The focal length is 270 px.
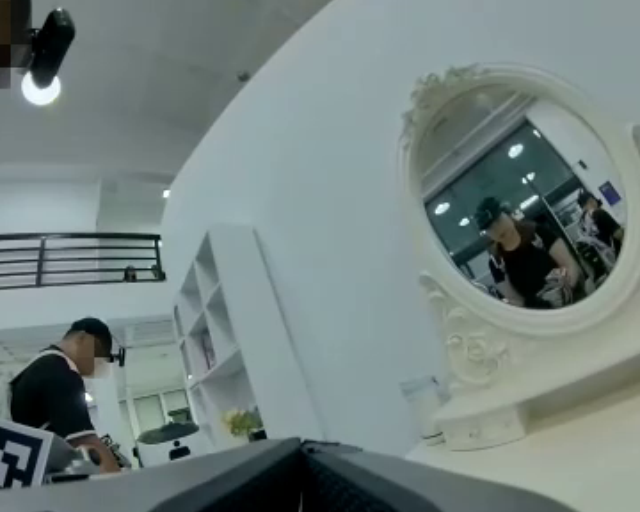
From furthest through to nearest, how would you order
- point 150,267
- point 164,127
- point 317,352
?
point 164,127, point 150,267, point 317,352

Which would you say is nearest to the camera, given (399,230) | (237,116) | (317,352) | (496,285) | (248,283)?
(496,285)

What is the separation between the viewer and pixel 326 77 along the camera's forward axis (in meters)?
1.10

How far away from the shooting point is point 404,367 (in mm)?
754

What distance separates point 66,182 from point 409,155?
18.509 feet

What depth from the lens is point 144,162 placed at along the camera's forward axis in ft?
14.57

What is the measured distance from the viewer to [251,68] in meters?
4.28

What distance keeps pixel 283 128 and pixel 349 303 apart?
0.93 meters

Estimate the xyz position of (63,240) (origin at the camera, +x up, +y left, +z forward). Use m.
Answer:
(0.372, 3.611, 2.894)

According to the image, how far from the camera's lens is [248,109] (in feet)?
5.32

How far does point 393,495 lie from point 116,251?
448.6 cm

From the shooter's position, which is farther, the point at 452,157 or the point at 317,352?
the point at 317,352

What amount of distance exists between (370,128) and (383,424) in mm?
1009

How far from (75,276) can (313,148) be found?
3.71 meters

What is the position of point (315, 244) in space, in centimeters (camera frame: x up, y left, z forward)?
(4.8, 1.8, 108.5)

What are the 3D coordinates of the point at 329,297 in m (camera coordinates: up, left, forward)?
(-0.158, -0.038, 1.010)

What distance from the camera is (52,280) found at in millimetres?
2562

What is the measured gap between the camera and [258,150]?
4.846 ft

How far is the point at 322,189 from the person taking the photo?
1.07m

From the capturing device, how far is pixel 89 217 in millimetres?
3577

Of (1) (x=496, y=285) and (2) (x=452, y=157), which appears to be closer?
(1) (x=496, y=285)

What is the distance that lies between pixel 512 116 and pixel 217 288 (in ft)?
4.04

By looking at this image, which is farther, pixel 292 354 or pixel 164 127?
pixel 164 127
